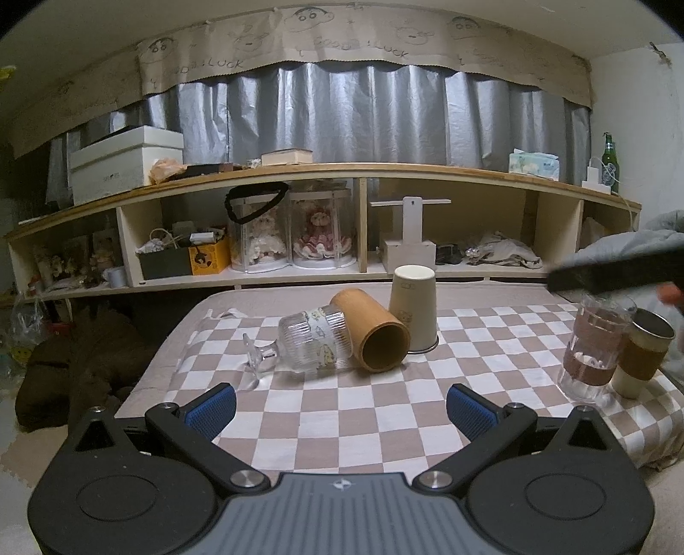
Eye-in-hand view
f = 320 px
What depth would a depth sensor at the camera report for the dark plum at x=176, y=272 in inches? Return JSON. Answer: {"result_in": null}
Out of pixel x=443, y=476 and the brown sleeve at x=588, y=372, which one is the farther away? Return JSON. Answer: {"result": "brown sleeve at x=588, y=372"}
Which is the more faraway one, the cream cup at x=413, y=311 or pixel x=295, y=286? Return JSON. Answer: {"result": "pixel x=295, y=286"}
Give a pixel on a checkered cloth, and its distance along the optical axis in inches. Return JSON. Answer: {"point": [342, 410], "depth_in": 13.1}
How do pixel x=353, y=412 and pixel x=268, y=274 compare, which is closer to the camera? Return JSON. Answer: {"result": "pixel x=353, y=412"}
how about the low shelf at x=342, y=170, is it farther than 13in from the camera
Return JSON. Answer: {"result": true}
